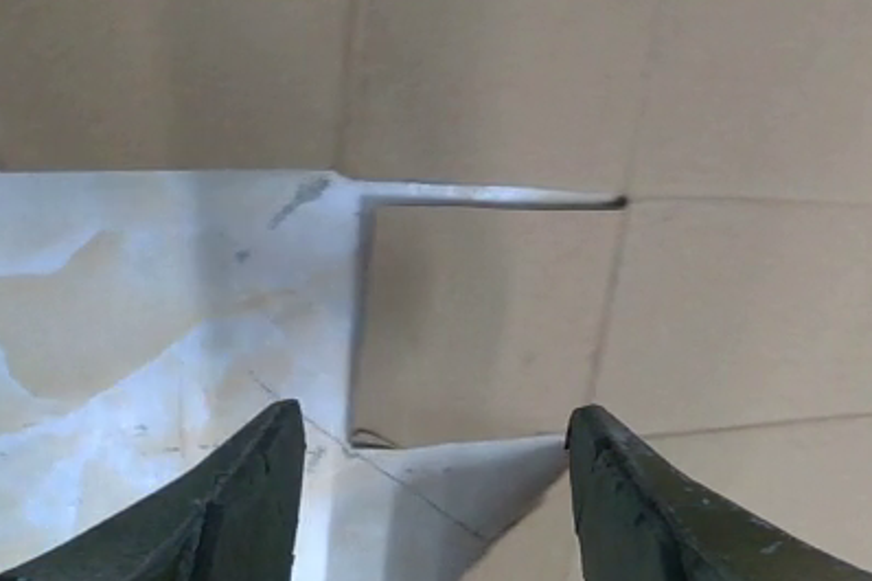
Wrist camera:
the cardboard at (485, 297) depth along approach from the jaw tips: 4.0 centimeters
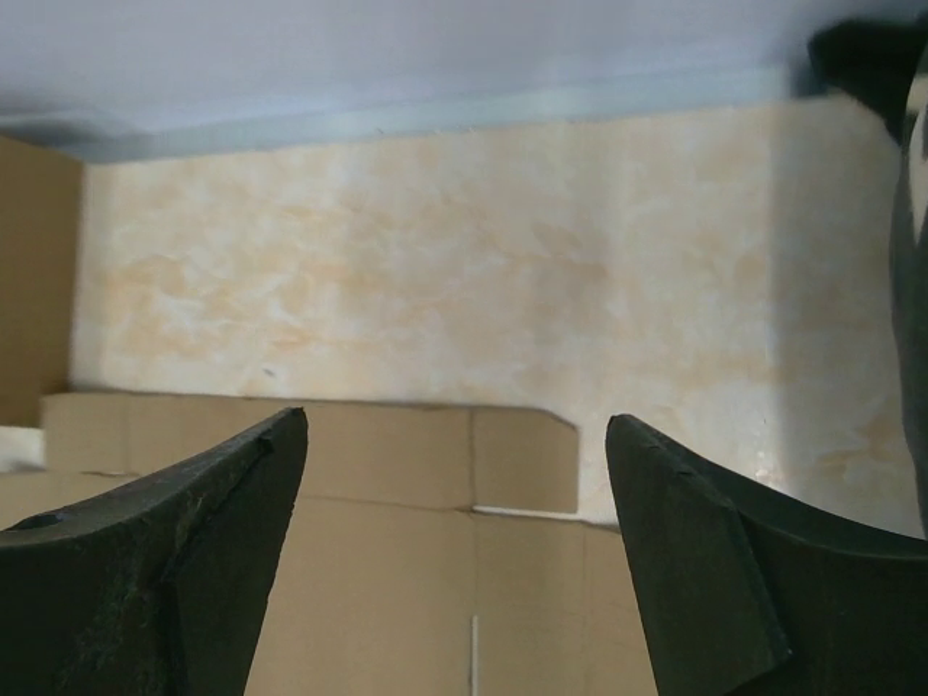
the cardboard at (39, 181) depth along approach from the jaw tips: 25.0 centimeters
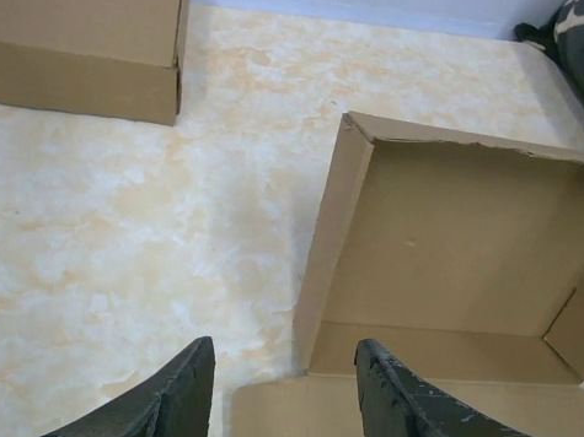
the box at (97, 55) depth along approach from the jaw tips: 34.2 centimeters
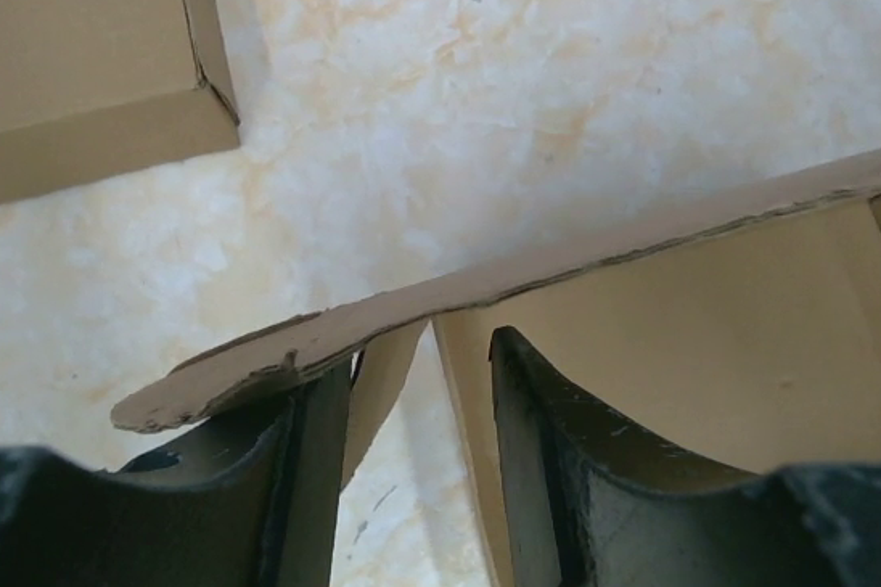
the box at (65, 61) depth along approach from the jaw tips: 21.9 centimeters
